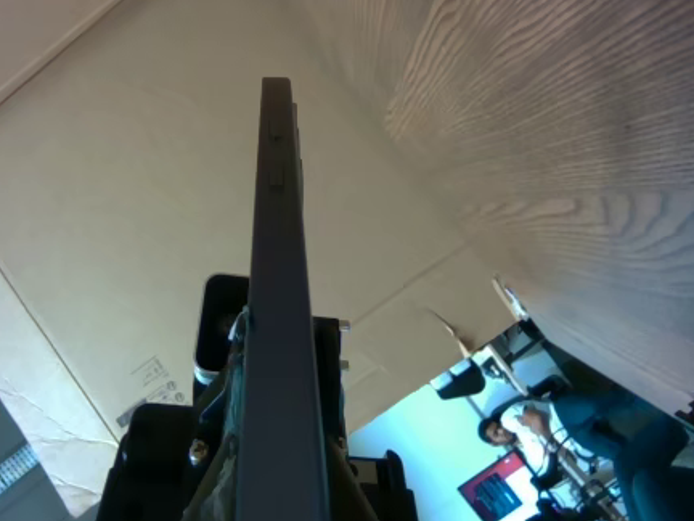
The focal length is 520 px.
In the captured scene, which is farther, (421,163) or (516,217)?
(421,163)

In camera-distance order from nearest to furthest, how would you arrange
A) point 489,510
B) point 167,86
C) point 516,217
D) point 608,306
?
point 608,306 < point 516,217 < point 167,86 < point 489,510

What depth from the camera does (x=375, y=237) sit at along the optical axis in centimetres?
87.1

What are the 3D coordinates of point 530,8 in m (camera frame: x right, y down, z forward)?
(0.089, -0.123, 0.264)

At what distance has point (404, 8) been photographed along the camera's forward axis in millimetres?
403

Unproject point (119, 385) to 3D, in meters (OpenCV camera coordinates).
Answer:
(-0.427, 0.234, 0.936)

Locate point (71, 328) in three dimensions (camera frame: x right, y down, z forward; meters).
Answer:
(-0.519, 0.129, 0.932)

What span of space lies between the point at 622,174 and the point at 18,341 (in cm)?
104.0

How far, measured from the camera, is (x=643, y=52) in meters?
0.220

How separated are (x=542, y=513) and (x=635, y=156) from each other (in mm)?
2238

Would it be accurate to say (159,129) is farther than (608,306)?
Yes

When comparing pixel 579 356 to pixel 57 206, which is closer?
pixel 579 356

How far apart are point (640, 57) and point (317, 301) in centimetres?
70.4

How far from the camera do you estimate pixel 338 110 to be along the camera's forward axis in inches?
33.64

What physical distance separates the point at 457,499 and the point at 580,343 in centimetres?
273.8

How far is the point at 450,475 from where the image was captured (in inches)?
121.18

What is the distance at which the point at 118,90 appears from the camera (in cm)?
87.9

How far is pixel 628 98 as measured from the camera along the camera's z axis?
0.813ft

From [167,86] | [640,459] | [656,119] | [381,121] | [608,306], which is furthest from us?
[640,459]

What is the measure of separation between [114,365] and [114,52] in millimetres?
564

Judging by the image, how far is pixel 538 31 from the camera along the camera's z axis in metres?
0.272

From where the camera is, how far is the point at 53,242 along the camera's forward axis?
92.0cm

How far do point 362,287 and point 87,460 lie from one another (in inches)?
25.03
